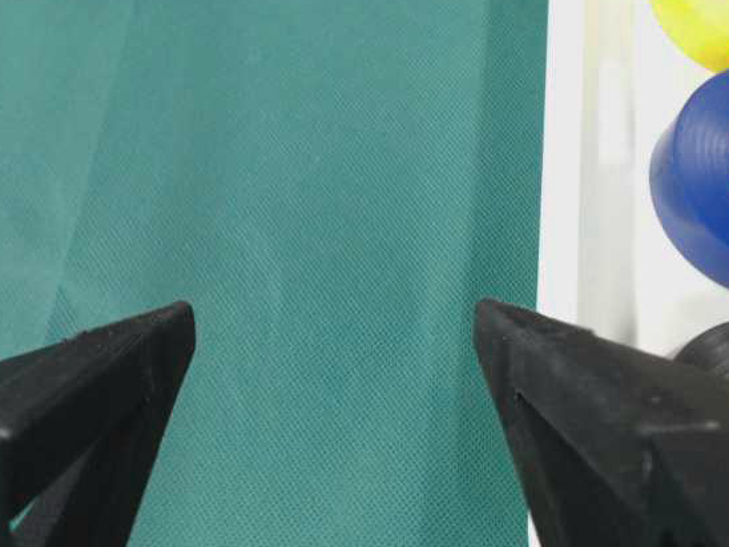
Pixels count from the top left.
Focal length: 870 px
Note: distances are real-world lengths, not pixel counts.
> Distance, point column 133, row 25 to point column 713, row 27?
0.191 meters.
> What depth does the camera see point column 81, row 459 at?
0.125 meters.
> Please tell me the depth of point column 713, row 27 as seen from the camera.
0.288 meters.
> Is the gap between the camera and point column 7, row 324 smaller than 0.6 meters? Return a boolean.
True
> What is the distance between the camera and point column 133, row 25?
0.289 meters.
